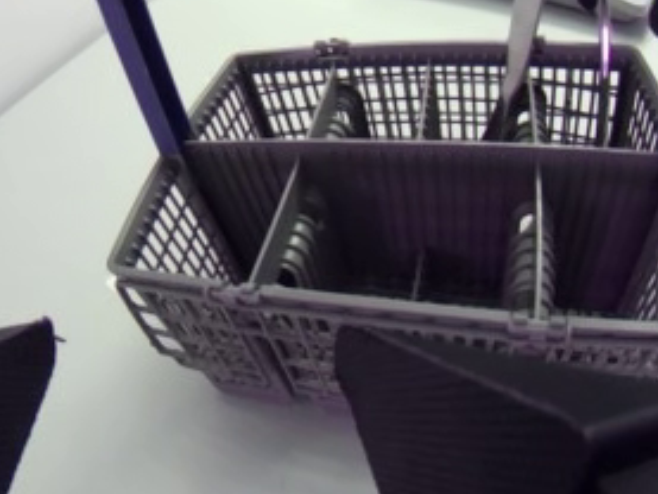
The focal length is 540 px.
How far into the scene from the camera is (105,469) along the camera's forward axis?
26.6 cm

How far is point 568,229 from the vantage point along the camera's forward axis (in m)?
0.22

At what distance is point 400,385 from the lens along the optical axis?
3.32 inches

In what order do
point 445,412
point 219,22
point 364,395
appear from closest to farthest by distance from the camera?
point 445,412 → point 364,395 → point 219,22

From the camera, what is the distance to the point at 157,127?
0.22 m

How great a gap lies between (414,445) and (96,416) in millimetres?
266

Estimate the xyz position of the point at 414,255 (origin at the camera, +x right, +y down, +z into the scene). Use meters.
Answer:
(0.042, 0.004, 0.259)

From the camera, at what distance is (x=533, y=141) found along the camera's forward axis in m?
0.23

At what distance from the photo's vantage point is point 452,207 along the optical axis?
231mm

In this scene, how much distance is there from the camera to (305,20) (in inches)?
20.76

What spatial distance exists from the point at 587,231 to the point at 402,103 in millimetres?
122

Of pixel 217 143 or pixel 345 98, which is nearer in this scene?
pixel 217 143

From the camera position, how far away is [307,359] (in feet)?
0.73

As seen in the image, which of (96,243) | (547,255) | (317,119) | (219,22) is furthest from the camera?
(219,22)

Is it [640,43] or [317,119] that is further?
[640,43]

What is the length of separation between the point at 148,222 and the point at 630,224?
0.698 ft

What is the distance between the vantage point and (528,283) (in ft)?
0.60

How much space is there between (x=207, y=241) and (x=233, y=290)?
0.08 m

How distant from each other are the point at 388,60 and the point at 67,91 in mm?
445

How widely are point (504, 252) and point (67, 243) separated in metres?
0.32

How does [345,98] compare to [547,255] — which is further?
[345,98]

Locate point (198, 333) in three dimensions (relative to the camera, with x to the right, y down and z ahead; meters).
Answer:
(-0.055, 0.038, 0.226)

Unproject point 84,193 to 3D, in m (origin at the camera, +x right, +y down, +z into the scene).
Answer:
(-0.207, -0.044, 0.422)
